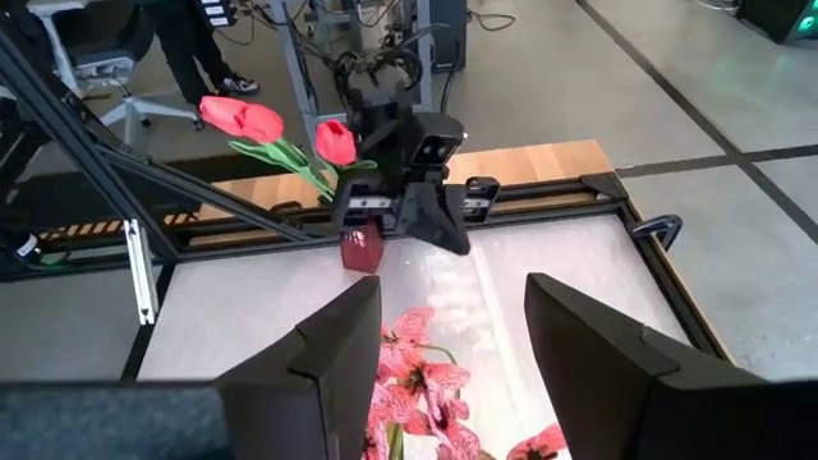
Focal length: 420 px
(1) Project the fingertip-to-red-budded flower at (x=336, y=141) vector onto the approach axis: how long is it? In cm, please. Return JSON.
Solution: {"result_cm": 32.3}
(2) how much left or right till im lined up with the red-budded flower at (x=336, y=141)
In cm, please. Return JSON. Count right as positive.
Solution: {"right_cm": -8.2}
